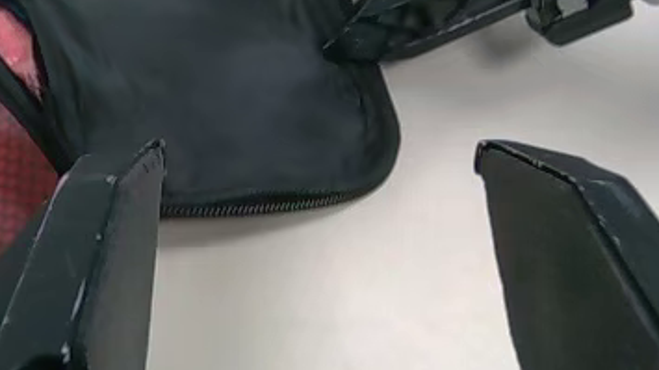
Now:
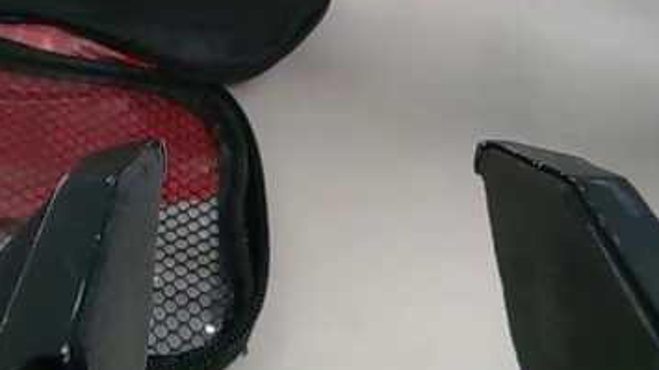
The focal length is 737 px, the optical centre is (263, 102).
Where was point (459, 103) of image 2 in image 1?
[617, 71]
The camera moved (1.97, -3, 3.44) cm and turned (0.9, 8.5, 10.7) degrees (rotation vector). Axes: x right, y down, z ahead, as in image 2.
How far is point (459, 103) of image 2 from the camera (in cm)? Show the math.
Same point in image 1: (617, 71)
Lens distortion: small
With the camera's turn undone = (617, 71) rotated by (-0.9, -8.5, -10.7) degrees = (481, 32)
Shift in y = 32 - 103 = -71 px
Pixels from centre = 32 - 102 = -70 px
Depth = (focal length * move down - pixels from centre * move ahead) / shift = (737 * (-3) - (-70) * 3.44) / (-71) = (-2211 - (-240.8)) / (-71) = -1970.2 / (-71) = 27.7 cm
